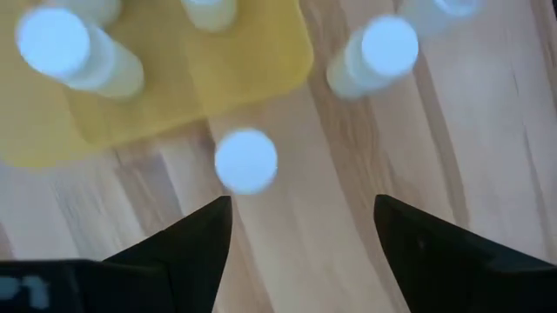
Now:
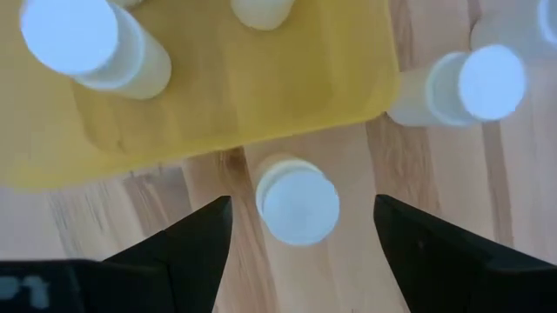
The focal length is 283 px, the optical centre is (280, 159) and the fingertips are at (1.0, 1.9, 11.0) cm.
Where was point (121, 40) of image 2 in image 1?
[93, 48]
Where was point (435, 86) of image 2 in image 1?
[352, 57]
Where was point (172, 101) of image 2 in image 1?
[148, 99]
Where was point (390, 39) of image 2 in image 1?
[302, 24]
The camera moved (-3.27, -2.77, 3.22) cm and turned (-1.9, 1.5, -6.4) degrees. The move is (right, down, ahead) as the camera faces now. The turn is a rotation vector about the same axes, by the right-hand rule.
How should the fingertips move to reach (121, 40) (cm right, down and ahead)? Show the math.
In image 1: (93, 48)
Lens distortion: small
With the camera's turn undone = (93, 48) rotated by (1.9, -1.5, 6.4) degrees = (94, 14)
Disparity in x = 94 - 121 = -27 px
Pixels from centre = 94 - 280 = -186 px
Depth = (focal length * move right - pixels from centre * move ahead) / disparity = (283 * (-3.27) - (-186) * 3.22) / (-27) = (-925.41 - (-598.92)) / (-27) = -326.49 / (-27) = 12.1 cm
Right of the camera ≈ -6.9 cm
Down from the camera ≈ -5.2 cm
From the fingertips = (right, down, depth) - fingertips = (-6.9, -5.2, 12.1) - (1.0, 1.9, 11.0) = (-7.9, -7.1, 1.1) cm
Is that point where the fingertips would close? no
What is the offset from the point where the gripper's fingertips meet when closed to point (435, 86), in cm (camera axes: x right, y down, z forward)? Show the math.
In image 1: (352, 57)
Lens distortion: small
With the camera's turn undone = (352, 57) rotated by (1.9, -1.5, 6.4) degrees = (356, 55)
Disparity in x = 356 - 435 = -79 px
Pixels from centre = 356 - 280 = 76 px
Depth = (focal length * move right - pixels from centre * move ahead) / disparity = (283 * (-3.27) - 76 * 3.22) / (-79) = (-925.41 - 244.72) / (-79) = -1170.13 / (-79) = 14.8 cm
Right of the camera = (x - centre x) * depth / focal length = (435 - 280) * 14.8 / 283 = 8.1 cm
Down from the camera = (y - centre y) * depth / focal length = (86 - 159) * 14.8 / 283 = -3.8 cm
From the fingertips = (right, down, depth) - fingertips = (8.1, -3.8, 14.8) - (1.0, 1.9, 11.0) = (7.1, -5.7, 3.8) cm
Is that point where the fingertips would close? no
